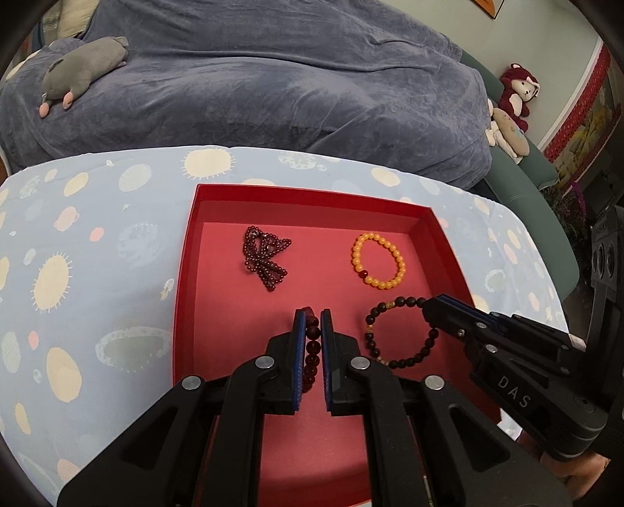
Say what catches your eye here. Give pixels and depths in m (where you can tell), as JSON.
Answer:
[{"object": "red tray", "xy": [312, 199], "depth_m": 0.214}, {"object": "yellow bead bracelet", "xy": [379, 260]}, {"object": "grey plush toy", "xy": [85, 66]}, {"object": "sofa", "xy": [272, 78], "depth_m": 0.591}, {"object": "dark red bead bracelet", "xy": [312, 351]}, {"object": "garnet bead strand", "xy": [266, 257]}]

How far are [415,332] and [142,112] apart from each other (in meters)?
0.80

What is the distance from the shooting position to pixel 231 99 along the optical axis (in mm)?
544

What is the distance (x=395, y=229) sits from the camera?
0.885ft

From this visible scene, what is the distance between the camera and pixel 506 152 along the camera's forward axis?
1.15 m

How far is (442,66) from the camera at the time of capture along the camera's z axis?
2.733 feet

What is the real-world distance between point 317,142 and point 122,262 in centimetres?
67.4

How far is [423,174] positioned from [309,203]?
0.85 metres

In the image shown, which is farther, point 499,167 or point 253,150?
point 499,167

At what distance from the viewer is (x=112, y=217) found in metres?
0.18

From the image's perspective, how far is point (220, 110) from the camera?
0.55 m

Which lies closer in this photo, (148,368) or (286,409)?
(286,409)

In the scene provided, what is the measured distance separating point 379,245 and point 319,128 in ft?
1.82

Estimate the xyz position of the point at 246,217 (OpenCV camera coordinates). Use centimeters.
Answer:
(-6.3, -3.4, 21.8)

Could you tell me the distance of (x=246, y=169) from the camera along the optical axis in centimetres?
27.1

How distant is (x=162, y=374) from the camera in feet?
0.44

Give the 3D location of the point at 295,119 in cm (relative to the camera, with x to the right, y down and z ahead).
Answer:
(-5.2, -39.5, 62.9)

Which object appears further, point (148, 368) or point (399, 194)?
point (399, 194)
